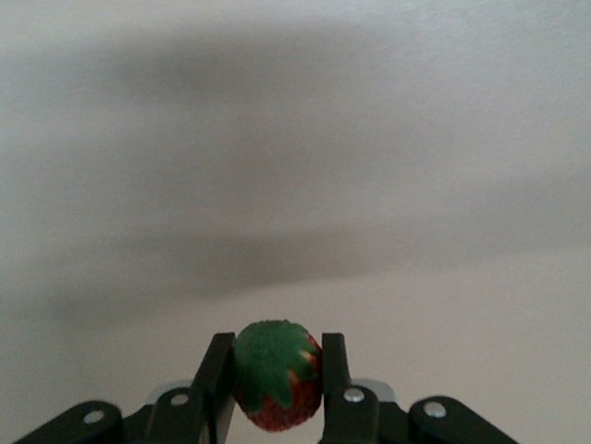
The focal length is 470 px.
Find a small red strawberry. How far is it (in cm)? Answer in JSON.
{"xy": [278, 390], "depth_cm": 13.4}
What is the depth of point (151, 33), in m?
0.211
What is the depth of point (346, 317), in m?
0.260
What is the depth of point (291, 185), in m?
0.235
